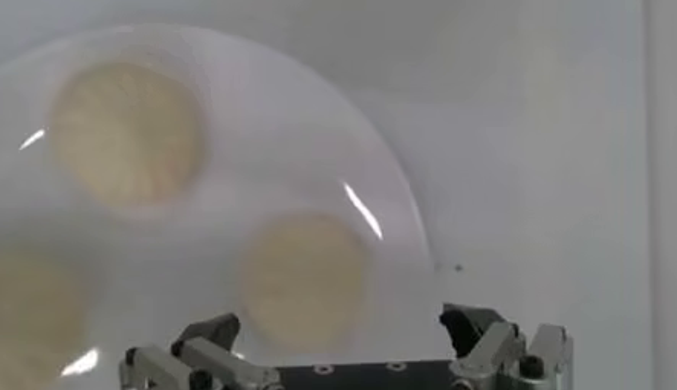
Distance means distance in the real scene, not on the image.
* **d(the spot at pixel (367,95), the spot at pixel (445,286)):** 15.3 cm
* **distance camera to the spot at pixel (367,95):** 37.4 cm
* **the spot at pixel (410,49) depth beyond the spot at pixel (338,113):** 5.4 cm
* **the spot at pixel (266,326) observed depth:** 31.6 cm
* **3D distance between the spot at pixel (338,113) and the spot at pixel (410,49):** 9.7 cm
* **camera range to the spot at pixel (445,286):** 37.7 cm
